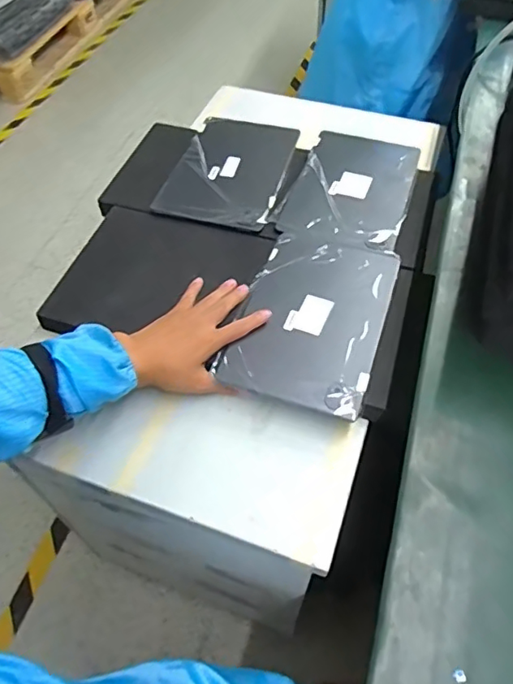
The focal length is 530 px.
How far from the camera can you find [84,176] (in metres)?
1.772

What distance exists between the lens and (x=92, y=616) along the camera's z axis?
1.001 m

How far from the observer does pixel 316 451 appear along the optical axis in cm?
59.2

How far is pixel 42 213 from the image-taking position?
5.424 feet

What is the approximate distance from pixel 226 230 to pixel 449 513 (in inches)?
18.67

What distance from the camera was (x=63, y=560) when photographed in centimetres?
106.8

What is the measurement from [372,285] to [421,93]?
677 millimetres

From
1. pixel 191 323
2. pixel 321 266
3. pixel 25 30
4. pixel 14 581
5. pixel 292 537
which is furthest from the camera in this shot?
pixel 25 30

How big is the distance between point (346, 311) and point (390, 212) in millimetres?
193

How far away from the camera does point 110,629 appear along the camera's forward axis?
3.231ft

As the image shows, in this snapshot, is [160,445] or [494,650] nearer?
[494,650]

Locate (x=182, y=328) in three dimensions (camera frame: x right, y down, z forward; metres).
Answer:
(-0.086, -0.016, 0.615)

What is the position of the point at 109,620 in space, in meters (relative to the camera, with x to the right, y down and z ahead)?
(-0.275, 0.523, 0.996)

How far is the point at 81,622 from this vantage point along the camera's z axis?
993 millimetres

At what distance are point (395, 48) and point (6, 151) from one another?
1.342 meters

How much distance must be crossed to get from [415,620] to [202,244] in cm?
51.0

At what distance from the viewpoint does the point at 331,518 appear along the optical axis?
551 mm

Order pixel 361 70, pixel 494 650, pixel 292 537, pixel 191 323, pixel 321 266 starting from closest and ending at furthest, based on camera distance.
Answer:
pixel 494 650 → pixel 292 537 → pixel 191 323 → pixel 321 266 → pixel 361 70

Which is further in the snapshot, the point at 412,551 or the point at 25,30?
the point at 25,30

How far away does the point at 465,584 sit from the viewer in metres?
0.394

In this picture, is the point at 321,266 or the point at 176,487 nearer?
the point at 176,487

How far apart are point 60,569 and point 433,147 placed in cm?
105.3

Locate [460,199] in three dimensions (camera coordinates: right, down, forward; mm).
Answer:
(248, -173, 645)
